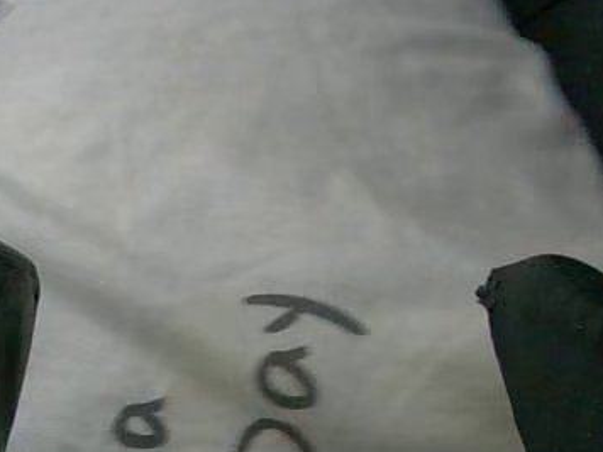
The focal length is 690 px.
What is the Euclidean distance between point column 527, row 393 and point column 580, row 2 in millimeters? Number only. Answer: 445
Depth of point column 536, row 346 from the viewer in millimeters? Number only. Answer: 94
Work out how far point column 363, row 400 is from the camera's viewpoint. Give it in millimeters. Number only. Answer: 186
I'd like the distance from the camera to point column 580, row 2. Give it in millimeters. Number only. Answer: 481
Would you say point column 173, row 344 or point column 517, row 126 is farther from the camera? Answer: point column 517, row 126
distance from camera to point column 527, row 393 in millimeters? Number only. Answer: 96
